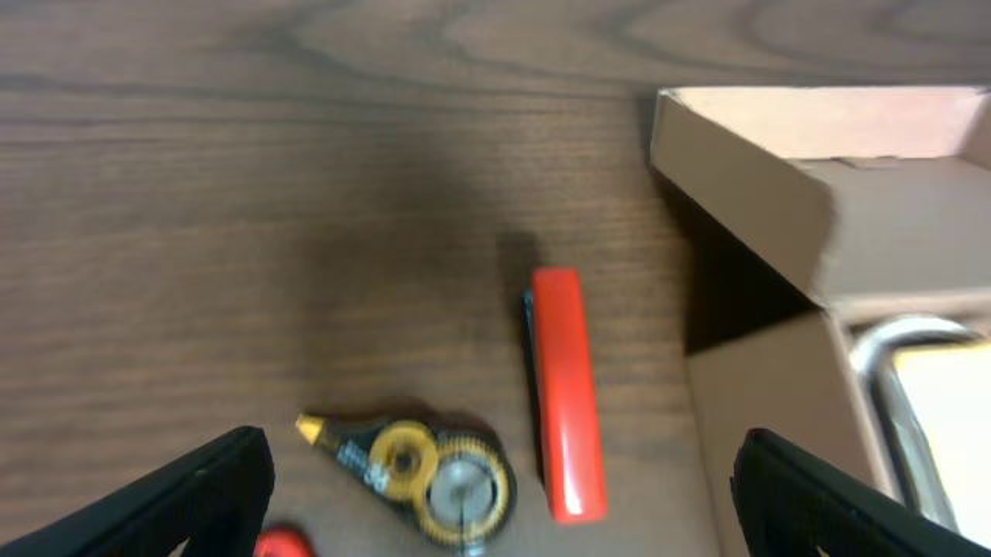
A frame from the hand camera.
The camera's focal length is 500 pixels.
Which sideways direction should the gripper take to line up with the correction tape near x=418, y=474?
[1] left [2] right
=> [1] left
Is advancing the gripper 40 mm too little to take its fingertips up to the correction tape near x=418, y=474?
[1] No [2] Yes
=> [2] Yes
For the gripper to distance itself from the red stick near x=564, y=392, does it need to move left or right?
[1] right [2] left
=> [2] left
